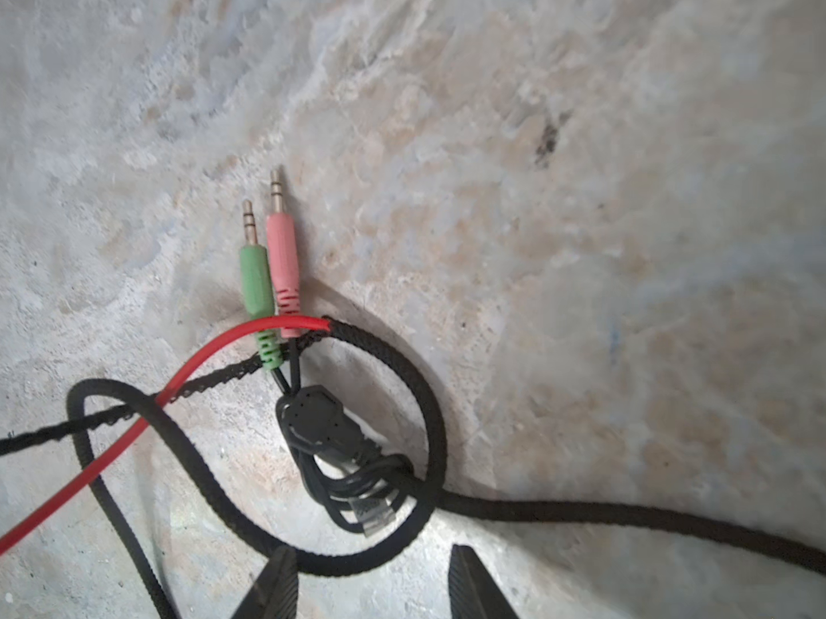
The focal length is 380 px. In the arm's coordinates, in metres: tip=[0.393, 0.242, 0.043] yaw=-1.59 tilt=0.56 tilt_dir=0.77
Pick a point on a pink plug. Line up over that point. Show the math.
Pink plug: pixel (284, 252)
Where the gripper would land: (385, 543)
Error right in the picture ≈ -0.032 m
Error up in the picture ≈ 0.076 m
Picture right, in the arm's axes = (cos(yaw), sin(yaw)) = (cos(-1.59), sin(-1.59)) = (-0.019, -1.000)
Picture up, in the arm's axes = (-sin(yaw), cos(yaw)) = (1.000, -0.019)
Move = error right * picture right + error up * picture up = -0.032 * (-0.019, -1.000) + 0.076 * (1.000, -0.019) = (0.077, 0.031) m
New position = tip + move = (0.393, 0.242) + (0.077, 0.031) = (0.470, 0.273) m
Length of the move = sqrt(0.077^2 + 0.031^2) = 0.083 m
Lined up to begin with (within 0.02 m)? 0.083 >= 0.02, so no
